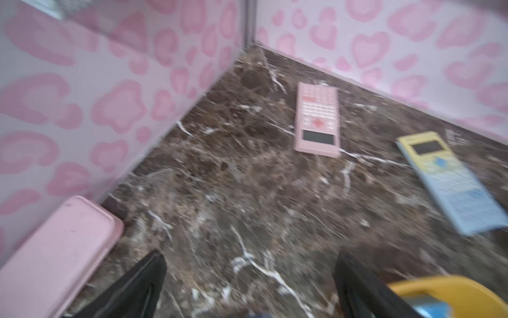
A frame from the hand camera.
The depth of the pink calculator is 35.4 centimetres.
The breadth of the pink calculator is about 8.8 centimetres.
